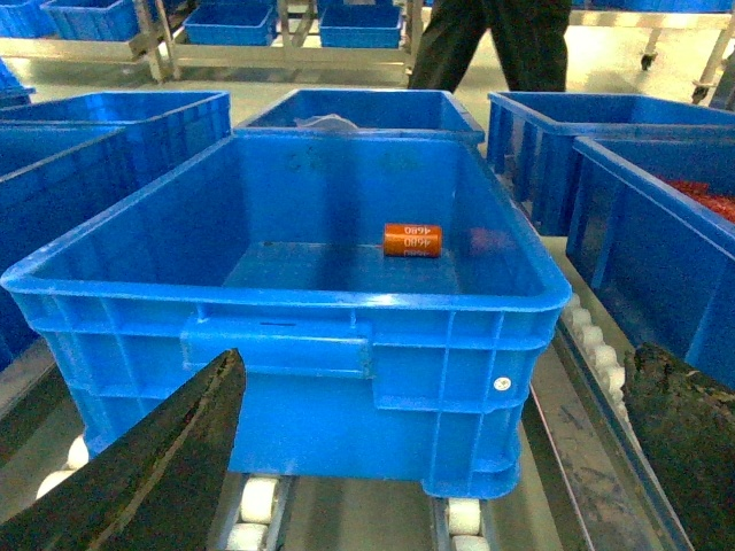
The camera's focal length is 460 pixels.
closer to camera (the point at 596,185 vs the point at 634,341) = point at 634,341
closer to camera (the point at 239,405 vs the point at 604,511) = point at 239,405
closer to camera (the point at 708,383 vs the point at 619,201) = point at 708,383
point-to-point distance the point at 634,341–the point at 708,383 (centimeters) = 47.4
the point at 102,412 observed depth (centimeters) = 29.7
